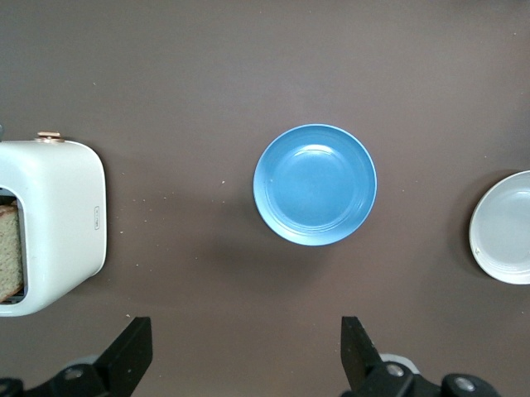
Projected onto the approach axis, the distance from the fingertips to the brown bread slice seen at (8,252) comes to 21.8 centimetres.
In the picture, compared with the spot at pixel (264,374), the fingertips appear higher.
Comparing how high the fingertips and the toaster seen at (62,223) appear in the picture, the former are lower.
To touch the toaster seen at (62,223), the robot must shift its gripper 26.3 centimetres left, 1.1 centimetres up and 26.0 centimetres forward.
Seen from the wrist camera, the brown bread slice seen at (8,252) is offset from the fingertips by 30.3 centimetres left.
